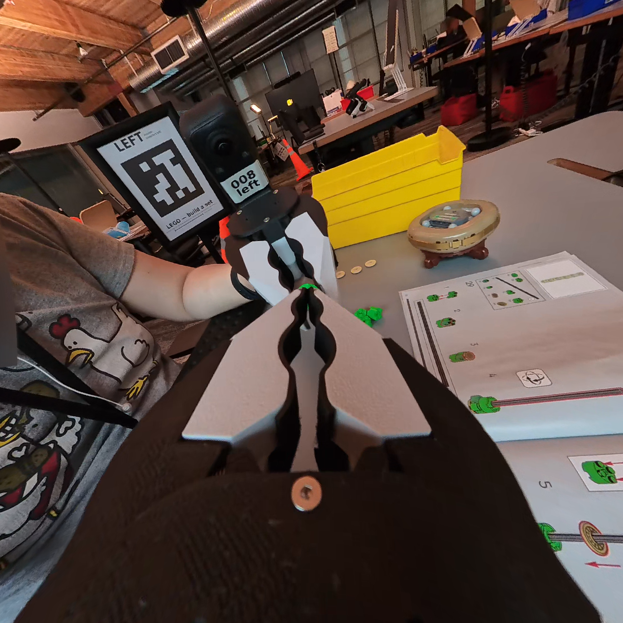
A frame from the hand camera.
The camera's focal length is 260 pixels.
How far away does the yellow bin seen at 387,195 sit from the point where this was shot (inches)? The range from the camera to the yellow bin seen at 387,195 is 16.5in.
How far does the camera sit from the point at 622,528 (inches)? The point at 622,528 is at a depth of 5.1in.
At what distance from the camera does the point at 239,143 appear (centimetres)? The point at 239,143 lies at roughly 20.8cm from the camera.
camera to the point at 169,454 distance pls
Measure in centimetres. The range from the camera to the point at 169,454 is 6.0cm.
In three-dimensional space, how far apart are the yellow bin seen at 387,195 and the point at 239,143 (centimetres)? Straight-line distance, the yellow bin seen at 387,195 to the point at 239,143: 28.1cm.
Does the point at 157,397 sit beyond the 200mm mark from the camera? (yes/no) Yes.
